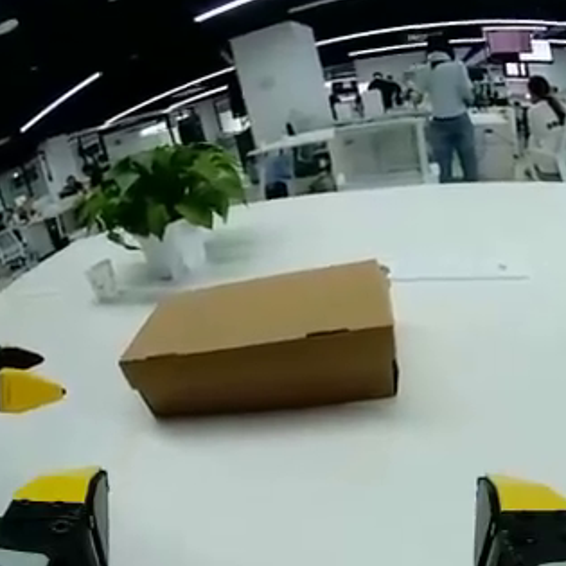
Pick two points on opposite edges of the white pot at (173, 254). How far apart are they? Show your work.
Actual size ~ 14.3 cm
Opposite edges: (148, 264), (204, 239)
Size in pixels = sqrt((204 - 148)**2 + (264 - 239)**2) = 61 px
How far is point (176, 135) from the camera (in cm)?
544.0
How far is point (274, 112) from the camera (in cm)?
521.5
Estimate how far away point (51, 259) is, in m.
1.56
